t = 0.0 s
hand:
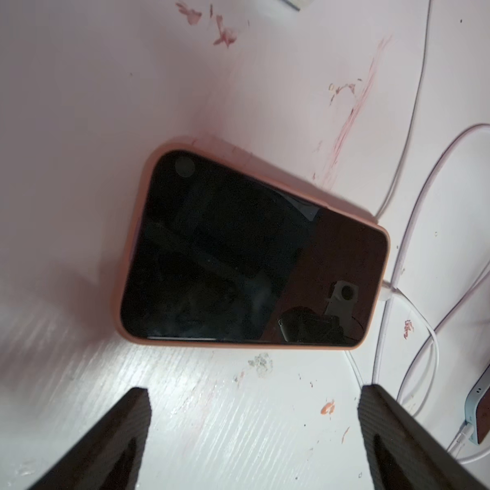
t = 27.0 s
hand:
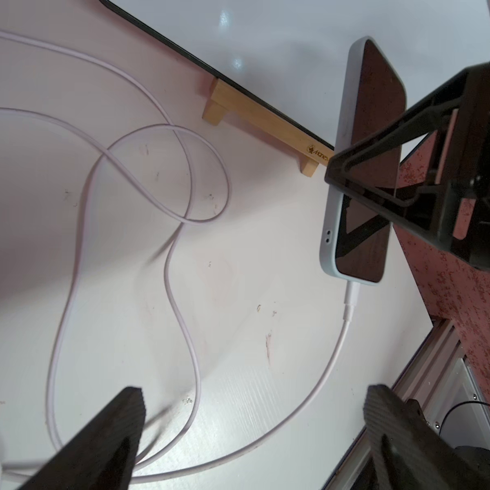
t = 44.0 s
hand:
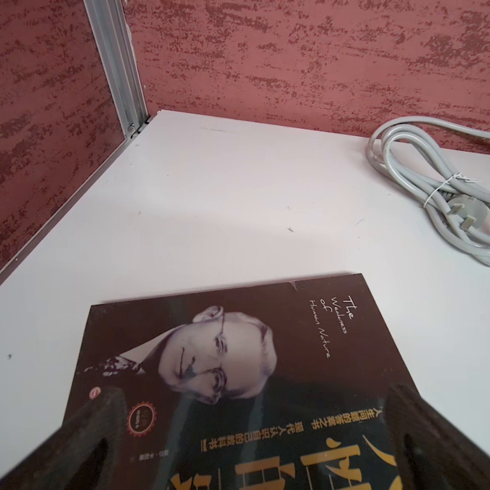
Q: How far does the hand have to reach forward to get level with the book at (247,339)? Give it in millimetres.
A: About 78 mm.
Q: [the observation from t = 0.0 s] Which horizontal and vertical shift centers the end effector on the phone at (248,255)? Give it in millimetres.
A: Left: 3 mm, up: 25 mm.
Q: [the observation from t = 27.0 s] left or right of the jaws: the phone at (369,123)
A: Right.
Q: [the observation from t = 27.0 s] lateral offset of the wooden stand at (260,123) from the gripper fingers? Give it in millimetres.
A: Right: 7 mm.
